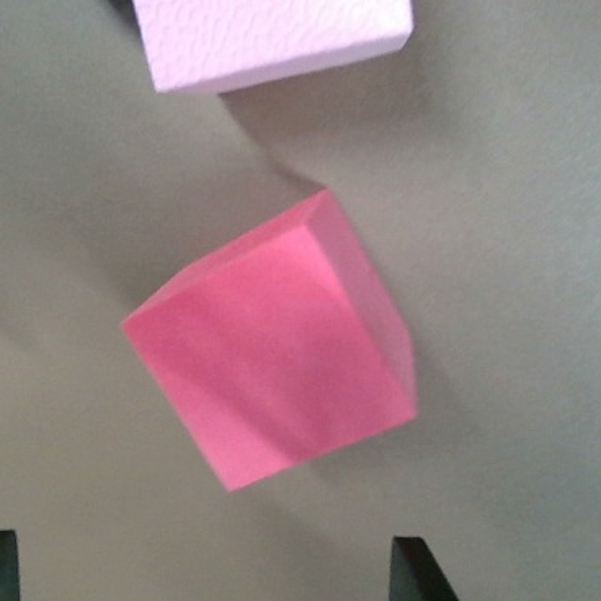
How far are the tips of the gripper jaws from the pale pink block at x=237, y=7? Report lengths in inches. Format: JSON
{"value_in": 5.4}

